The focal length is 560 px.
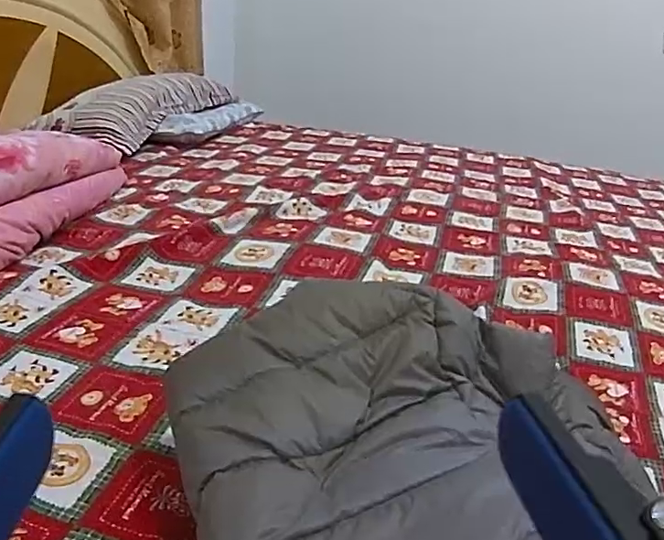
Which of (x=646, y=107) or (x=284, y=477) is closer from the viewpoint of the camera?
(x=284, y=477)

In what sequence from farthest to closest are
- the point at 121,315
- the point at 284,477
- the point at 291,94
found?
the point at 291,94 > the point at 121,315 > the point at 284,477

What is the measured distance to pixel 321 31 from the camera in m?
2.417

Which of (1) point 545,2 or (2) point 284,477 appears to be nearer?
(2) point 284,477

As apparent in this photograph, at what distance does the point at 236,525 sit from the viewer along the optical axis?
255 mm

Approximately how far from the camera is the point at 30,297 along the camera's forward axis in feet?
1.988

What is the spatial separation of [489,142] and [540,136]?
0.763 feet

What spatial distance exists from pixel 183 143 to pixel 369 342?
45.39 inches

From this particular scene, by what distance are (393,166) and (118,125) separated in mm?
659

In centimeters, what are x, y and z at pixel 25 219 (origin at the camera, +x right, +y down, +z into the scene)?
(-43.5, -7.0, 71.5)

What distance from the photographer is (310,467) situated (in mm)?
289

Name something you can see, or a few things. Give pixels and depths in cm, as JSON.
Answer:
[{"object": "grey quilted puffer jacket", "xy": [379, 514], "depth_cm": 26.1}, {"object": "red patterned bedspread", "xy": [607, 258], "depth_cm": 85.6}]

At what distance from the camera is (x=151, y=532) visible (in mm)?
331

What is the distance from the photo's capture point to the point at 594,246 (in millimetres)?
910

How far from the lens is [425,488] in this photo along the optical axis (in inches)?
10.80

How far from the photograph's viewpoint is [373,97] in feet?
8.099

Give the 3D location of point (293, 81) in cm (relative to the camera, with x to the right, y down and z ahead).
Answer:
(-17.2, -88.2, 253.0)

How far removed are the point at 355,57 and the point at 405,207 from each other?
1629 mm
